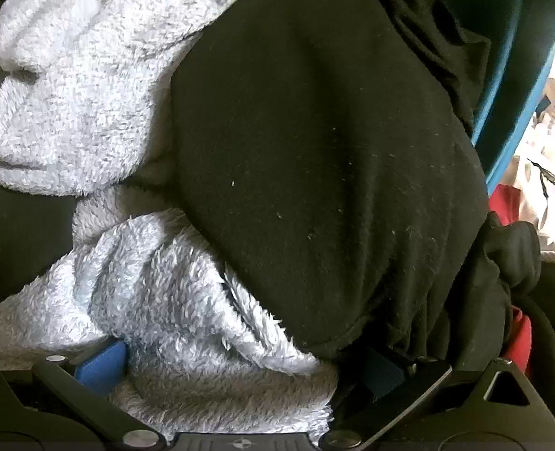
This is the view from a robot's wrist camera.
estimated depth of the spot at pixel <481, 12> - 219 millimeters
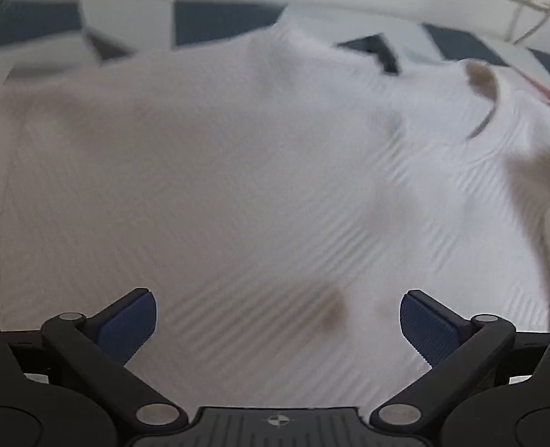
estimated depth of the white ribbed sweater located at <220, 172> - 223 millimeters
